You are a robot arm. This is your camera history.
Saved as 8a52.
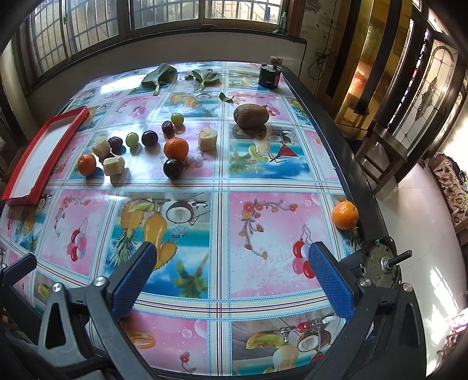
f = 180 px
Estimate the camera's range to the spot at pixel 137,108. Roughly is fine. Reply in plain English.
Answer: Estimated at 339 millimetres.
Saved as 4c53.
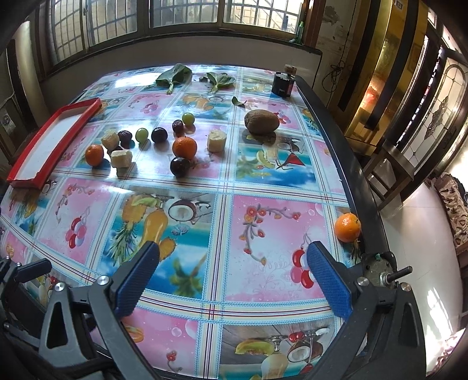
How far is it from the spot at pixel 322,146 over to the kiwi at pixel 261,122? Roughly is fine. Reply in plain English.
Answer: It comes to 133 millimetres.
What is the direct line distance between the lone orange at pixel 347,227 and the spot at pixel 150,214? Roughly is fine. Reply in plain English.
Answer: They're about 236 millimetres apart.
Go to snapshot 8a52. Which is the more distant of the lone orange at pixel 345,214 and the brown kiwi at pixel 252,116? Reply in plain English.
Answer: The brown kiwi is the farther one.
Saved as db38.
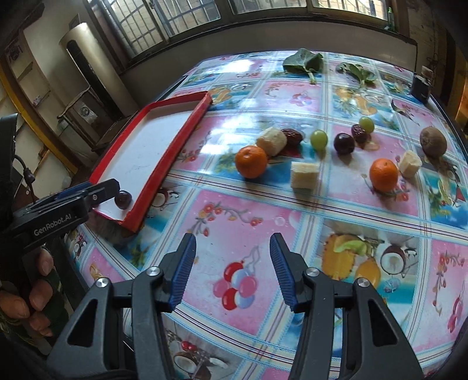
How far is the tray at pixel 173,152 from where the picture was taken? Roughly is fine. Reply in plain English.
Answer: Estimated at 252 millimetres.
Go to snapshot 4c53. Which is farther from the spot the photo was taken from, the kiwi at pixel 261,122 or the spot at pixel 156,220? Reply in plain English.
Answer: The kiwi at pixel 261,122 is the farther one.
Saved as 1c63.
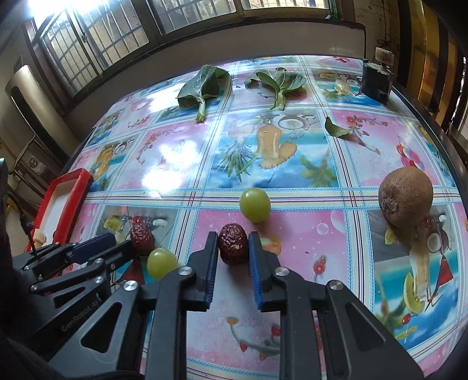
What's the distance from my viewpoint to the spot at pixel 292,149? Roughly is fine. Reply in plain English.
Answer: Its depth is about 174 millimetres.
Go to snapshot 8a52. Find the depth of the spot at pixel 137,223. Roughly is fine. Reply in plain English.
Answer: The camera is 194 millimetres from the spot at pixel 137,223.
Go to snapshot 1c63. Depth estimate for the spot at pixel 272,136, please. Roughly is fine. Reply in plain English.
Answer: Roughly 191 millimetres from the viewpoint.
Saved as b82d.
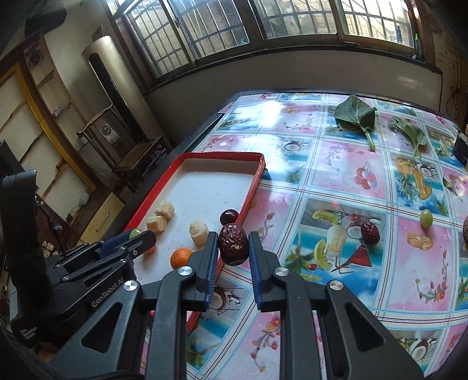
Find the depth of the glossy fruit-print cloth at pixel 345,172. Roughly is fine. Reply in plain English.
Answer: 250 millimetres, roughly.
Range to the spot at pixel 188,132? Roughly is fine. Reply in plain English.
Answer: Around 1878 millimetres.
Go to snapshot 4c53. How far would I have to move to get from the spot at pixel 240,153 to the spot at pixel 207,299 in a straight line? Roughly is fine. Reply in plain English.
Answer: Approximately 207 millimetres.
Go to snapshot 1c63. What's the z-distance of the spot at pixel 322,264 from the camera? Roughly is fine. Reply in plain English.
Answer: Estimated at 108 millimetres.
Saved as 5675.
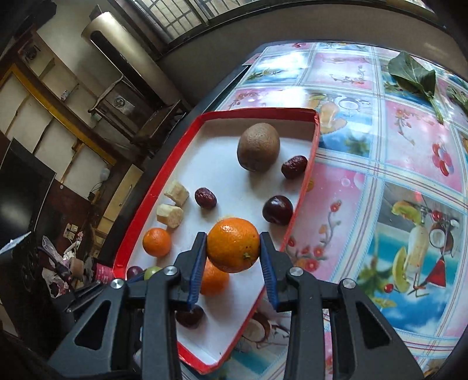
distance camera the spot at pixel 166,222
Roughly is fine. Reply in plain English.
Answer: The camera is 211 millimetres from the spot at pixel 166,222.
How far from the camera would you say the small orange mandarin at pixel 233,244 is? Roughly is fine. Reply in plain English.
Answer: It's 103 millimetres away.
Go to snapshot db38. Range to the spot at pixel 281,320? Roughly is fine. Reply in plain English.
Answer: The depth is 118 millimetres.
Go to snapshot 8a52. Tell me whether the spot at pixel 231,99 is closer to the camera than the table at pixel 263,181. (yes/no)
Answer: no
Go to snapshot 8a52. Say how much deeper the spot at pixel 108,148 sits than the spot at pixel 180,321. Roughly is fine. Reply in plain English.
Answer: That's about 112 millimetres.
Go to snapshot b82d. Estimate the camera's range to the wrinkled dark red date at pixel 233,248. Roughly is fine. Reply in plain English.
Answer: Roughly 108 millimetres from the viewpoint.
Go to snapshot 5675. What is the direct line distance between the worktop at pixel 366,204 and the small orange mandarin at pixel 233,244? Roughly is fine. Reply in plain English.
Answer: Around 130 millimetres, point to point.
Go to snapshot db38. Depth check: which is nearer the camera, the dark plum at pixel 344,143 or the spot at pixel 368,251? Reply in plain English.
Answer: The spot at pixel 368,251, by the look of it.
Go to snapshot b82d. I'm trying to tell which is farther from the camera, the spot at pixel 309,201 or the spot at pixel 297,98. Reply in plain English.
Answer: The spot at pixel 297,98.
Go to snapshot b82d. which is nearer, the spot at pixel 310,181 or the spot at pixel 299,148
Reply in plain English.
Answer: The spot at pixel 310,181 sits closer.
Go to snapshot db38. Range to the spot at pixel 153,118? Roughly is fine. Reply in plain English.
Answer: 393 millimetres.
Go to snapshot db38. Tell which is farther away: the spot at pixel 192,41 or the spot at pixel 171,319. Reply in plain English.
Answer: The spot at pixel 192,41, by depth.
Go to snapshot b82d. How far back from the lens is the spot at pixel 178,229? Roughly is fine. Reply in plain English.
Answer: Around 285 millimetres.
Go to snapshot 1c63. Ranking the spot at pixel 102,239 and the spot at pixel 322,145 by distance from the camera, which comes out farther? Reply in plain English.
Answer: The spot at pixel 322,145 is farther.
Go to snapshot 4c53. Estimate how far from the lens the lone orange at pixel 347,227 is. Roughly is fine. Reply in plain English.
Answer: It's roughly 180 millimetres from the lens.
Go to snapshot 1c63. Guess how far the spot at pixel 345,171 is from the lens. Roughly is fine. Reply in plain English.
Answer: It's roughly 143 millimetres from the lens.
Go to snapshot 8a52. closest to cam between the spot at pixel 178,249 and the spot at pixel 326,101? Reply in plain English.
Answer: The spot at pixel 178,249 is closest.
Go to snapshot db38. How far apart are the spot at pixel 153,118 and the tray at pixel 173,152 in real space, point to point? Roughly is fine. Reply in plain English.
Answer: It comes to 218 millimetres.
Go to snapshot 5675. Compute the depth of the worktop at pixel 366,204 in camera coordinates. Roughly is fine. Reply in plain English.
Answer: It's roughly 134 millimetres from the lens.
